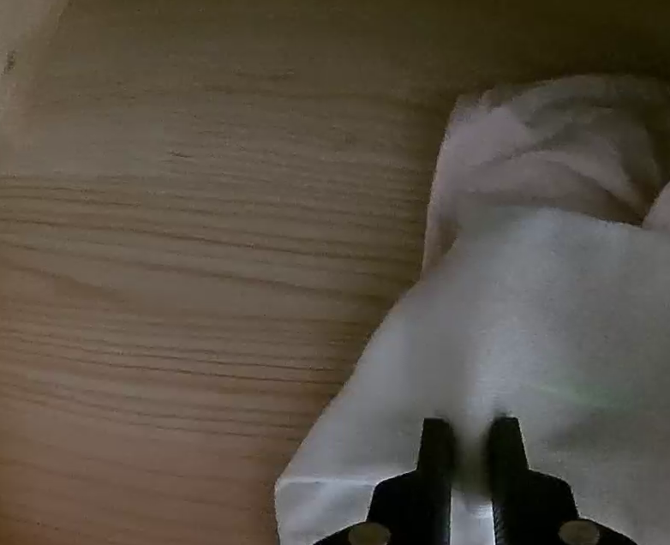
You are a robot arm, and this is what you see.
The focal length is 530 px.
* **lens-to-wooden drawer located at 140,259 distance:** 15 cm
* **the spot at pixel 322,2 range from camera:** 16 cm
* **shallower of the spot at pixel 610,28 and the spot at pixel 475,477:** The spot at pixel 475,477
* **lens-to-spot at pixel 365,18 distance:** 16 cm
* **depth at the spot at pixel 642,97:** 14 cm
